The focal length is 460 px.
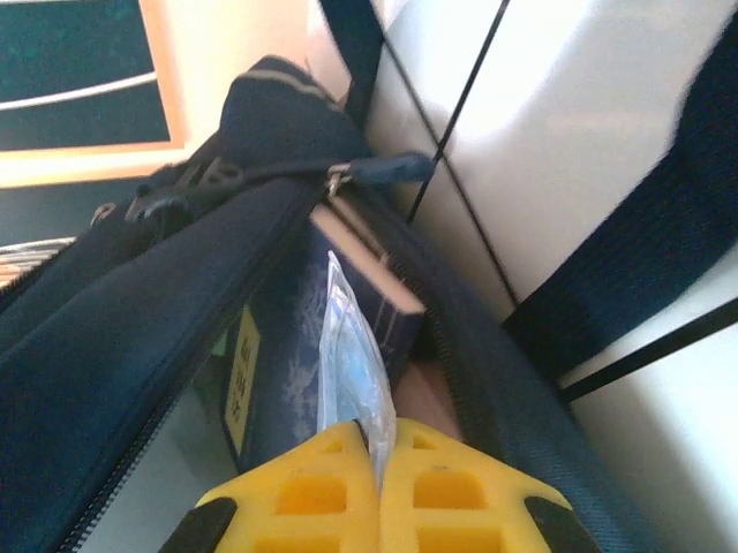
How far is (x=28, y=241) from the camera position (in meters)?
0.500

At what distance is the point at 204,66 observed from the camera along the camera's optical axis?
37.0 centimetres

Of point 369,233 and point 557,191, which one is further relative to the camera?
point 369,233

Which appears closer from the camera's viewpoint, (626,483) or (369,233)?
(626,483)

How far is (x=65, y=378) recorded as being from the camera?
108mm

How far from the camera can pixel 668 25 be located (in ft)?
0.286

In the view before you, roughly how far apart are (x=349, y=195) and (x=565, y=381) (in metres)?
0.101

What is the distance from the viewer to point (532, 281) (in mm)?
138

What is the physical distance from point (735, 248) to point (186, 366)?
12.1 cm

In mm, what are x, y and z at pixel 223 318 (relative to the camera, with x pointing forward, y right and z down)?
(126, -40, 10)

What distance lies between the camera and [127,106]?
388 mm

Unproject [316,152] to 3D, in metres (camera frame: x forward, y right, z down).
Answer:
(0.193, -0.022, -0.055)

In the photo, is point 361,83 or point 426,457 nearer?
point 426,457

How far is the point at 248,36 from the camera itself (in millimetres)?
356

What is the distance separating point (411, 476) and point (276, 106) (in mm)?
184

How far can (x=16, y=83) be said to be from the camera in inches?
13.69

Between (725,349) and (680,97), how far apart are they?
1.95 inches

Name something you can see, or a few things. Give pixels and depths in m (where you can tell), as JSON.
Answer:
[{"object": "clear plastic packet", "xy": [352, 369]}, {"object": "navy booklet", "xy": [283, 346], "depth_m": 0.197}, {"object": "loose strap", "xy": [646, 265], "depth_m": 0.098}]
